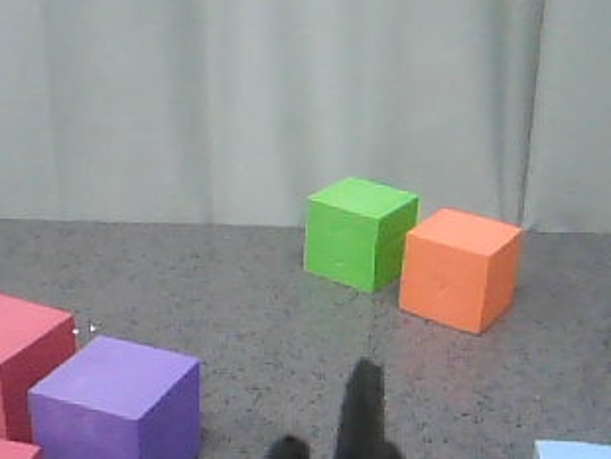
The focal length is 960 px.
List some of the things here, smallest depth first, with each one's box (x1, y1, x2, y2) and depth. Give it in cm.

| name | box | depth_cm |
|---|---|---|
| orange cube | [400, 209, 522, 333] | 63.9 |
| green cube | [304, 177, 420, 292] | 68.7 |

